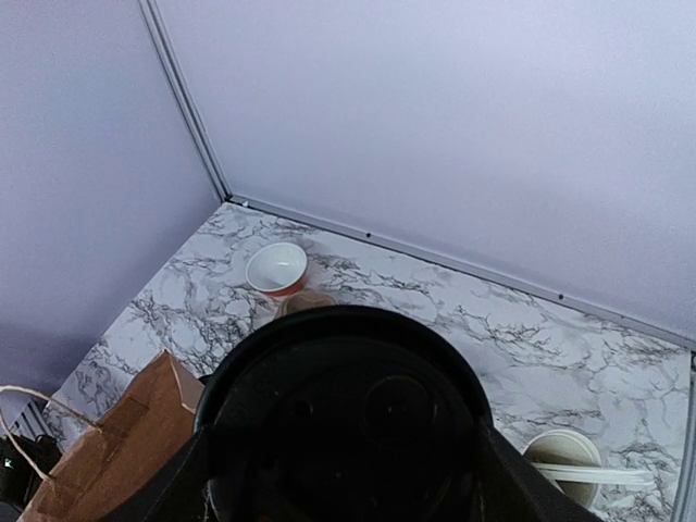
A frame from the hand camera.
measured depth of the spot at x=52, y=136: 54.8 cm
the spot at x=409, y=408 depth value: 8.6 cm
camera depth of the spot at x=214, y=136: 84.2 cm
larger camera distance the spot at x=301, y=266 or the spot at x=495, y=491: the spot at x=301, y=266
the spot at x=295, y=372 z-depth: 9.0 cm
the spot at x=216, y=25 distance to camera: 59.0 cm
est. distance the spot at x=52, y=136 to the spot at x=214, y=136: 39.0 cm
